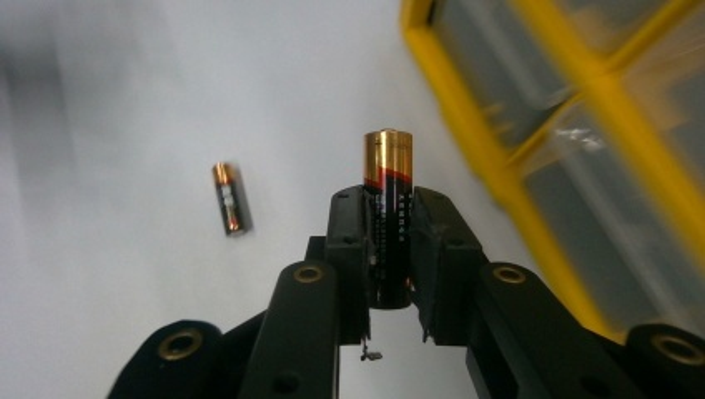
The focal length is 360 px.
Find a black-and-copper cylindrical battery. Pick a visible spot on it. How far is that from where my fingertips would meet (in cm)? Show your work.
Where the fingertips would meet: pixel (380, 220), depth ≈ 11.2 cm
Black-and-copper cylindrical battery: pixel (388, 143), depth ≈ 9.8 cm
Forward = object depth - fingertip depth = 9.8 - 11.2 = -1.4 cm
Right of the fingertips ≈ 0.1 cm
Down from the fingertips ≈ -2.2 cm
Total distance = √(forward² + right² + down²) = √((-1.4)² + 0.1² + (-2.2)²) = 2.6 cm
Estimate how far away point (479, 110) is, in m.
0.238
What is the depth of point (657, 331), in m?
0.059
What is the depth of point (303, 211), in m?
0.249
